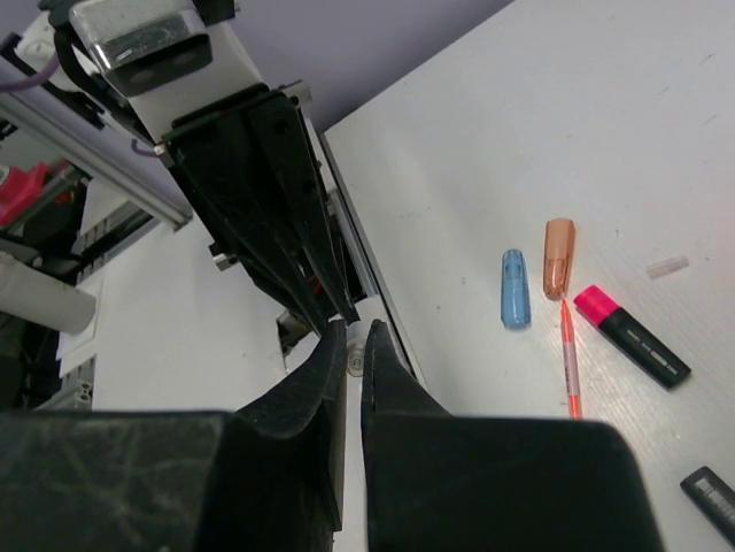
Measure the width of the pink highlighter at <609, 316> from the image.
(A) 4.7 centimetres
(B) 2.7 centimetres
B

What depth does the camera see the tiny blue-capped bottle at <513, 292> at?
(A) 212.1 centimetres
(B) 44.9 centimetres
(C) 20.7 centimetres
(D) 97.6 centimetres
B

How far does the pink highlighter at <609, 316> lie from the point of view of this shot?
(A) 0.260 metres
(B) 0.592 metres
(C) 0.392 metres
C

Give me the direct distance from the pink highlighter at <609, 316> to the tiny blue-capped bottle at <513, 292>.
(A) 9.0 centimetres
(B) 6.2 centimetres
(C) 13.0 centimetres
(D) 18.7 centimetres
A

